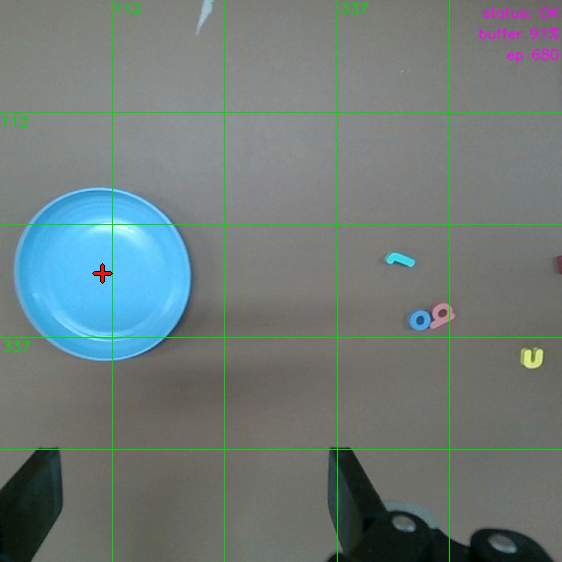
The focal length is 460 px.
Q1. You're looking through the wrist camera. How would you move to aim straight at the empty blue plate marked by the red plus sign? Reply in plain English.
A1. Go 13.3 centimeters left and 4.5 centimeters up.

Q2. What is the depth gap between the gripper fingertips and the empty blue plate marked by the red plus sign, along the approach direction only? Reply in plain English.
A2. 36.9 centimeters or so.

